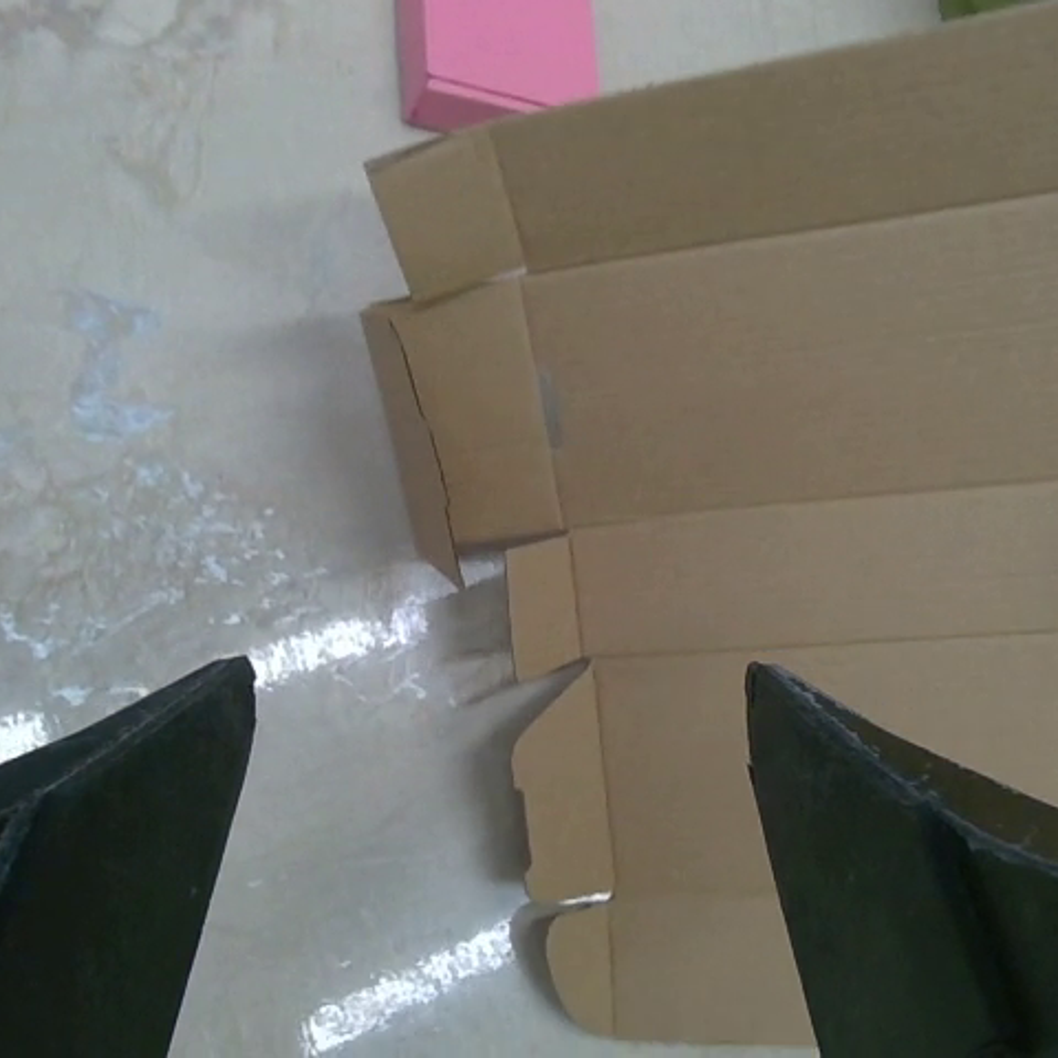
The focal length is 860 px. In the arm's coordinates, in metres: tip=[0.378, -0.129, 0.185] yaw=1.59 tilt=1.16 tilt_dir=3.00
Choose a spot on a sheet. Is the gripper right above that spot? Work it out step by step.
Sheet: at (816, 419)
Spot straight below the gripper: (347, 735)
Offset right in the image ≈ 0.125 m
Offset up in the image ≈ 0.094 m
Image right, in the arm's axes = (cos(yaw), sin(yaw)) = (cos(1.59), sin(1.59)) = (-0.019, 1.000)
Image up, in the arm's axes = (-sin(yaw), cos(yaw)) = (-1.000, -0.019)
Move = offset right × image right + offset up × image up = 0.125 × (-0.019, 1.000) + 0.094 × (-1.000, -0.019) = (-0.096, 0.123) m
Goal = tip + move = (0.378, -0.129) + (-0.096, 0.123) = (0.282, -0.006) m
Distance to move = √((-0.096)² + 0.123²) = 0.156 m
Lined up (within 0.02 m)? 0.156 ≥ 0.02, so no
